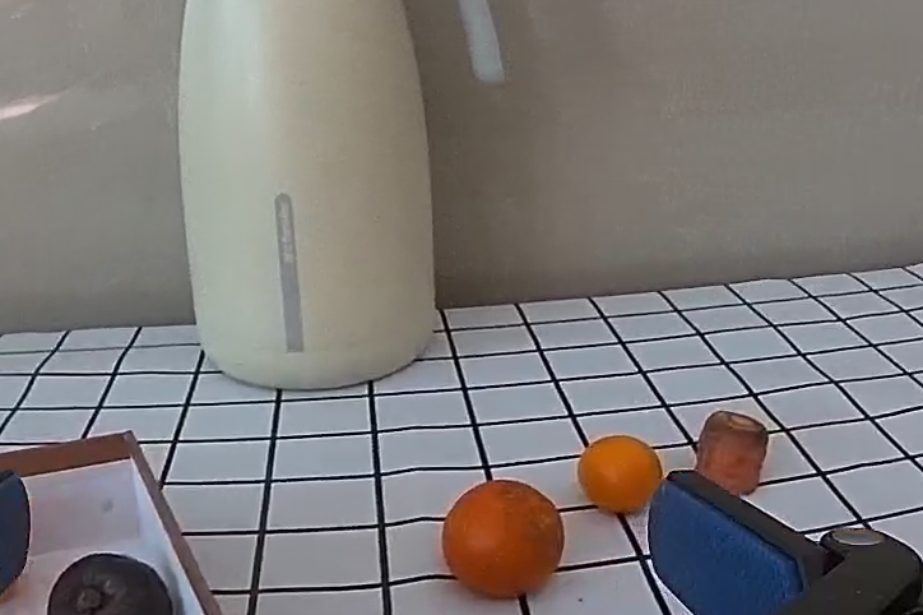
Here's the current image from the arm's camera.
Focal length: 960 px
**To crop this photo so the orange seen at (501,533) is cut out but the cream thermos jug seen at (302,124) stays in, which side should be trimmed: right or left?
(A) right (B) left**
(A) right

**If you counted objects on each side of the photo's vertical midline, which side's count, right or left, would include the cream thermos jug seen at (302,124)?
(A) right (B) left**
(B) left

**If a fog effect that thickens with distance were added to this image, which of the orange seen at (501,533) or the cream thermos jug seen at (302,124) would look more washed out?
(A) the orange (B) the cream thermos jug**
(B) the cream thermos jug

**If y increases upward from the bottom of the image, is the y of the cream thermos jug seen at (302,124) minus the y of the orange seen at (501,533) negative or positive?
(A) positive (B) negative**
(A) positive

